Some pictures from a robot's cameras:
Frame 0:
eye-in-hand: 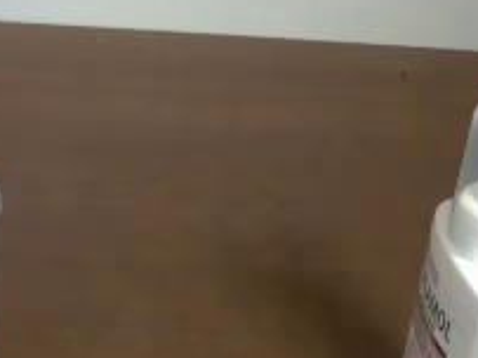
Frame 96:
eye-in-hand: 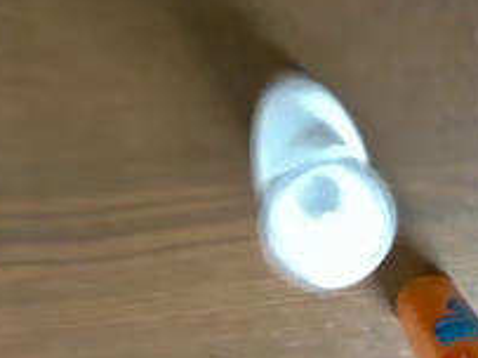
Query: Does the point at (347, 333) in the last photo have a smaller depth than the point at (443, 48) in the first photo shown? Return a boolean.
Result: True
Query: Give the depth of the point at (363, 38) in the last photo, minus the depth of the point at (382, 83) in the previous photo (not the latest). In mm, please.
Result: -257 mm
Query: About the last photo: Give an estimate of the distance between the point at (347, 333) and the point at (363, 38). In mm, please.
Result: 123 mm
